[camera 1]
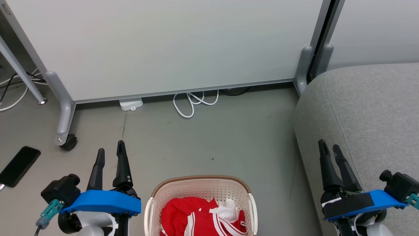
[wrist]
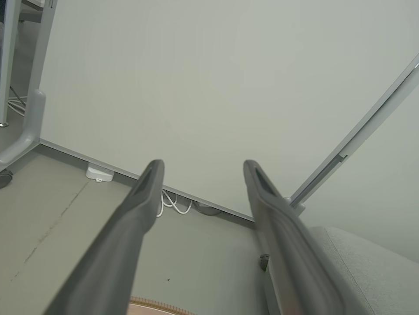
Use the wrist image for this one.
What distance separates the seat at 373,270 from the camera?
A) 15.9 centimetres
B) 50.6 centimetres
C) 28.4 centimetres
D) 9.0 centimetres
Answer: B
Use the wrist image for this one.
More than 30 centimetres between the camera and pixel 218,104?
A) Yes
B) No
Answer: A
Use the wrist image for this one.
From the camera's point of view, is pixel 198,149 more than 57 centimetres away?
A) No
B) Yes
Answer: B
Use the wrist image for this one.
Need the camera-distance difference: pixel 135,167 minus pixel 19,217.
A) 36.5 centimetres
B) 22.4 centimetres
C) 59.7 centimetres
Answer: B
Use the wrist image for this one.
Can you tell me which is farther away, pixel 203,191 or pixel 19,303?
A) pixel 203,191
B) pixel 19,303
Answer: A
